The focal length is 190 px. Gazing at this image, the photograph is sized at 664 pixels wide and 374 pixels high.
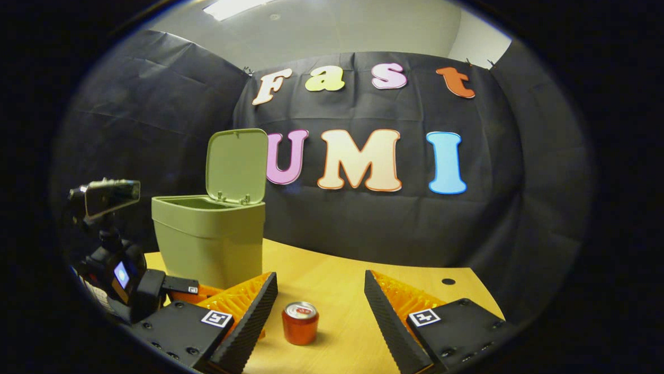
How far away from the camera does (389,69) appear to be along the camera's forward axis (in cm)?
80.4

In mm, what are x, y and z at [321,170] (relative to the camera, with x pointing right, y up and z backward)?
(-50, 92, -873)

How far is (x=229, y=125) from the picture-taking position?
1153 mm

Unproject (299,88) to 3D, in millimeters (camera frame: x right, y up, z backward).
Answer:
(-205, 742, -1004)

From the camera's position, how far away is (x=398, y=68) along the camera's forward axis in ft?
2.560

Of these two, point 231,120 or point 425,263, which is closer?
point 425,263

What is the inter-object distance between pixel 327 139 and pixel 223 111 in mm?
900

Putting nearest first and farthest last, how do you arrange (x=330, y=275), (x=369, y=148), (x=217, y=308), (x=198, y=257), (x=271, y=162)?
(x=217, y=308), (x=198, y=257), (x=330, y=275), (x=369, y=148), (x=271, y=162)

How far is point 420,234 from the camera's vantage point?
2.232 ft

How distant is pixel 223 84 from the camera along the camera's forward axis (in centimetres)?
97.8

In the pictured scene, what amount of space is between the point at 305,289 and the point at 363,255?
1.211ft

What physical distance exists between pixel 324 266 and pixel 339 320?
0.367 metres

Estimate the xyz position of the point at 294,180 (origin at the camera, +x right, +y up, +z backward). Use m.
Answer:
(-0.196, 0.039, -0.927)

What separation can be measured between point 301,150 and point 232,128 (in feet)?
2.396

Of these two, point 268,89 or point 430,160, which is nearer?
point 430,160

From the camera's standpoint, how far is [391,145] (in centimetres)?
75.6

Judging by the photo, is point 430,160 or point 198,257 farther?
point 430,160

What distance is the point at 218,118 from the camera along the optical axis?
40.19 inches

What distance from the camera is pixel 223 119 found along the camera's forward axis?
1073 mm

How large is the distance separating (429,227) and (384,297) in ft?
2.283

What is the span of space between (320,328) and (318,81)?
1.331 m

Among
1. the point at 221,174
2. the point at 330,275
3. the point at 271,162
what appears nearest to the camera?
the point at 221,174

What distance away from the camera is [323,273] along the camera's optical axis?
2.054 feet
